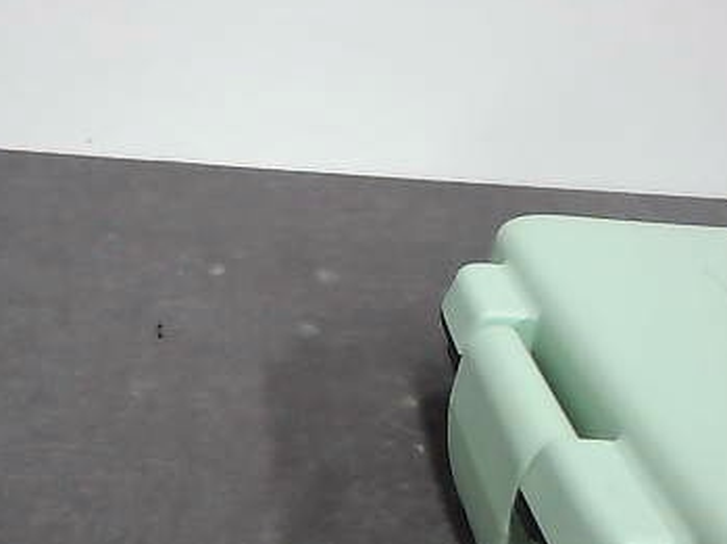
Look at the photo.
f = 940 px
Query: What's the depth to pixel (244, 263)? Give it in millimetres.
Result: 549 mm
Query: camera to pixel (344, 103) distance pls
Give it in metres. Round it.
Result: 0.72 m
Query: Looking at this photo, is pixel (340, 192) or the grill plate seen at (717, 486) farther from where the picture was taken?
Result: pixel (340, 192)
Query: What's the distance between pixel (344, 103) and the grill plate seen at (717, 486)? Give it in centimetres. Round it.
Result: 52 cm
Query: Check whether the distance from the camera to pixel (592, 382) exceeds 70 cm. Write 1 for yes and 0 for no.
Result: 0
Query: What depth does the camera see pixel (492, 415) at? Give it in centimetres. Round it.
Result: 31 cm
